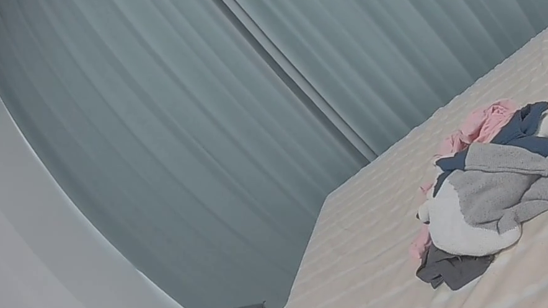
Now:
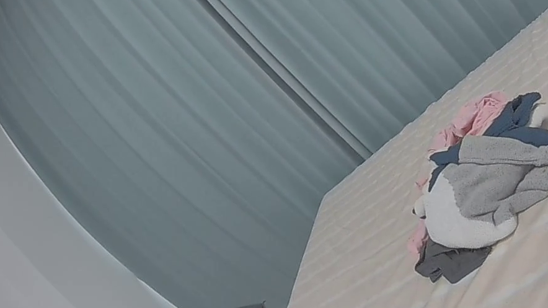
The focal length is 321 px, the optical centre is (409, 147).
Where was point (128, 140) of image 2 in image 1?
[133, 131]
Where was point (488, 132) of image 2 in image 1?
[496, 140]
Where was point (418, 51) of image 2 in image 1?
[428, 56]
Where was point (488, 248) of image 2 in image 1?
[491, 256]
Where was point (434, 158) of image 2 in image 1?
[440, 164]
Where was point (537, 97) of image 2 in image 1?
[545, 107]
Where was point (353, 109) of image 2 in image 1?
[359, 110]
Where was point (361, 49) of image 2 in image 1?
[371, 51]
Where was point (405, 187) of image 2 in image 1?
[409, 191]
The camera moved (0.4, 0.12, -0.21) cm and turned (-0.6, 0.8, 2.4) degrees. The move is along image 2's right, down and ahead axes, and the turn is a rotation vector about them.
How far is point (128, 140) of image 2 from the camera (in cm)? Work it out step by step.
Match in image 1: (133, 131)
Lens distortion: too large to triangulate
Estimated depth ≈ 134.7 cm
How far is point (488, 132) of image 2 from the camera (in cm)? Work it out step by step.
Match in image 1: (496, 140)
Lens distortion: small
Without the rotation = (496, 140) rotated by (0.6, -0.8, -2.4) degrees = (491, 133)
Shift in x = 491 - 488 = 3 px, too small to triangulate
Estimated depth ≈ 56.6 cm
